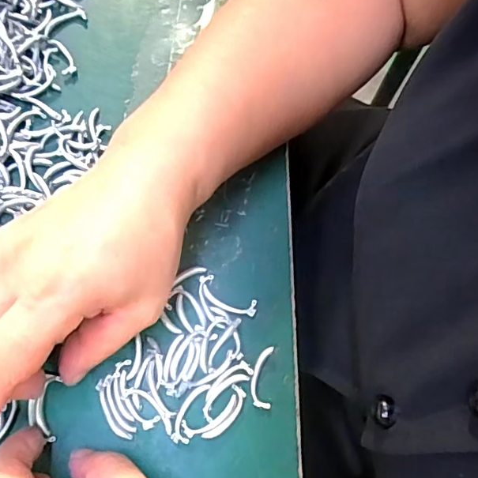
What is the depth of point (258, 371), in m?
0.235
